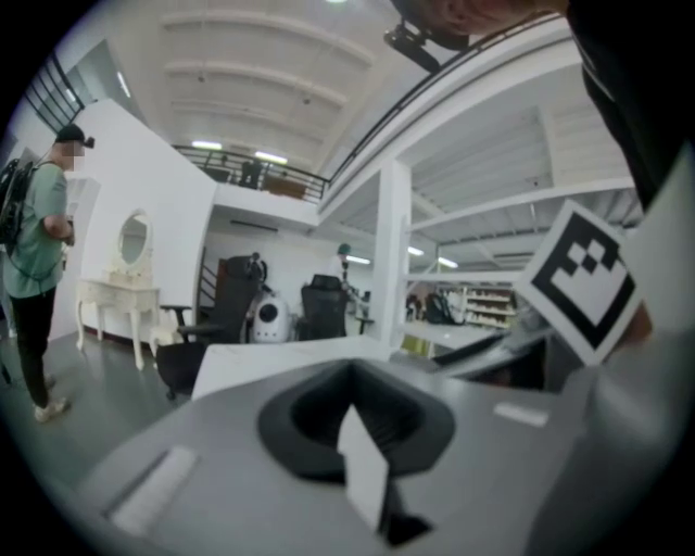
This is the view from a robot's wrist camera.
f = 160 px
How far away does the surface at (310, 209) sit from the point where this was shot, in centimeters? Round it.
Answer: 335 centimeters
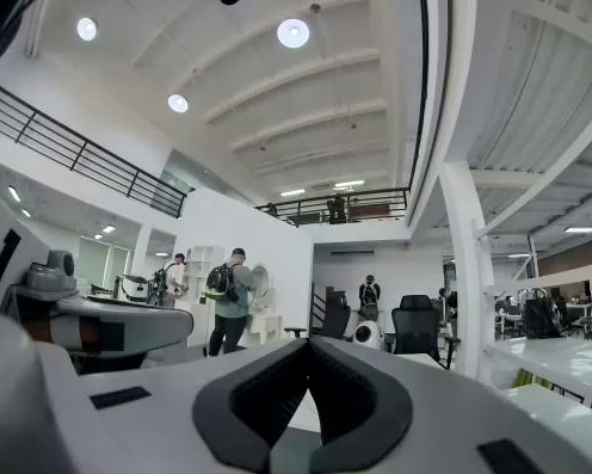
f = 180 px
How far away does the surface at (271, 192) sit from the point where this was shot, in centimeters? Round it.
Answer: 840 centimeters
